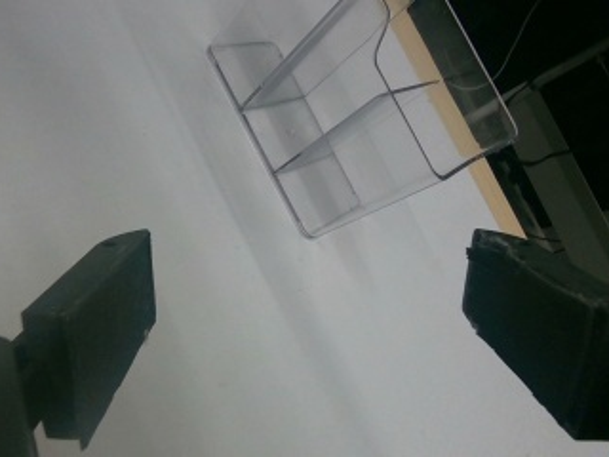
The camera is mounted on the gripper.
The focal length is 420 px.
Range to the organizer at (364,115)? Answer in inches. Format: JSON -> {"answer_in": 7.1}
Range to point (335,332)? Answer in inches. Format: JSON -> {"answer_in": 8.8}
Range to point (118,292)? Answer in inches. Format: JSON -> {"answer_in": 3.0}
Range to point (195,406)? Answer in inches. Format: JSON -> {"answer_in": 6.5}
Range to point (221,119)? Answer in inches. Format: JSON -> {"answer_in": 8.8}
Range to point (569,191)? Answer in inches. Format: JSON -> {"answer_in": 54.5}
